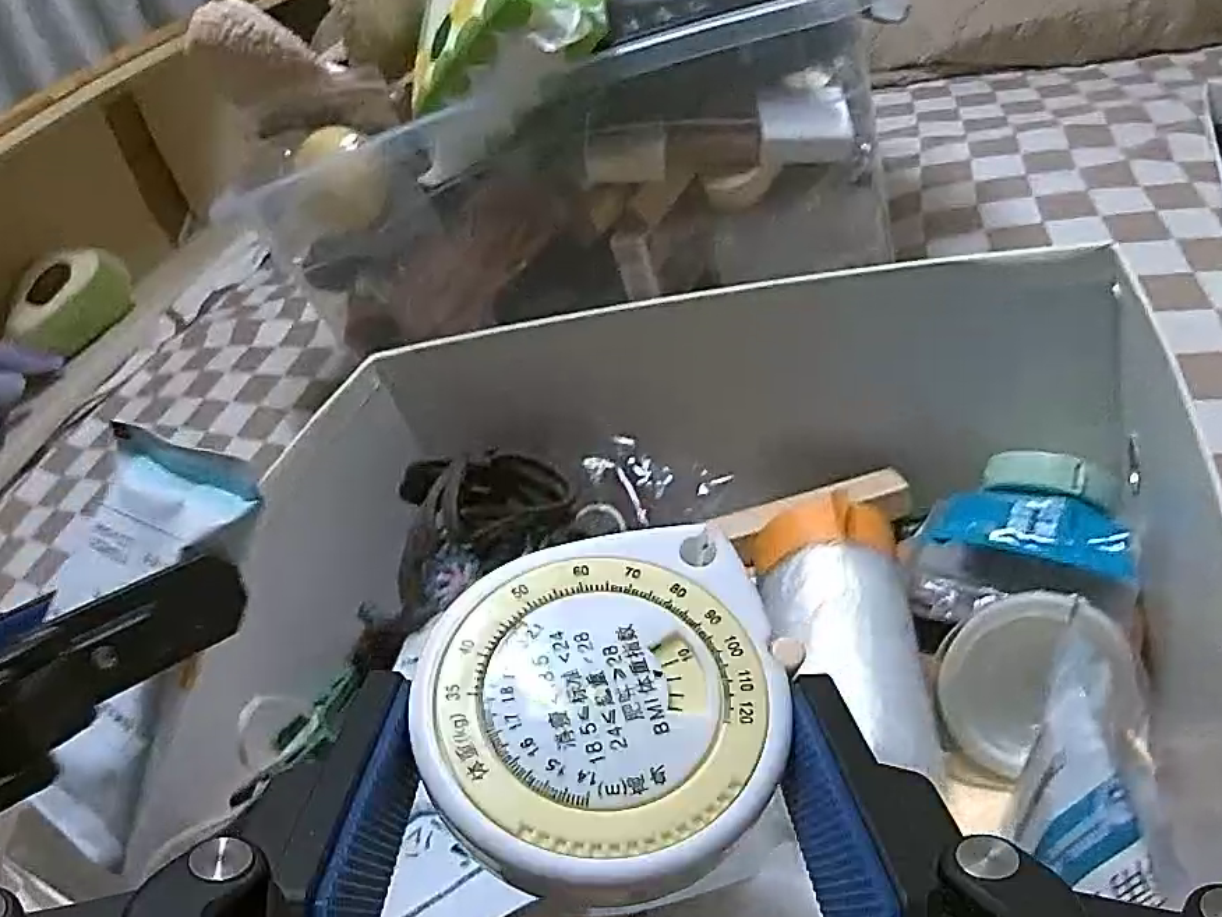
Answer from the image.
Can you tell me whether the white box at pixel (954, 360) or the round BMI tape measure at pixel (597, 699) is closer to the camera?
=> The round BMI tape measure sits closer.
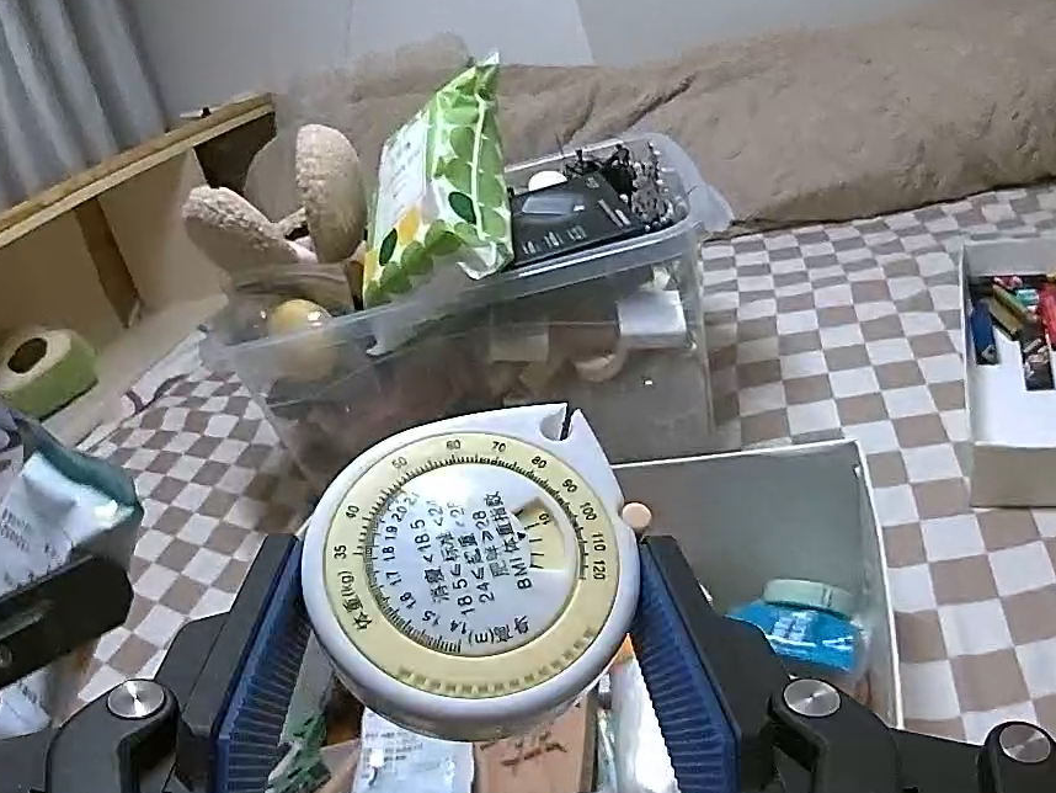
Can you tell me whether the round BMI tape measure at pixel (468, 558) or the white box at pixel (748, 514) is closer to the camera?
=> The round BMI tape measure sits closer.
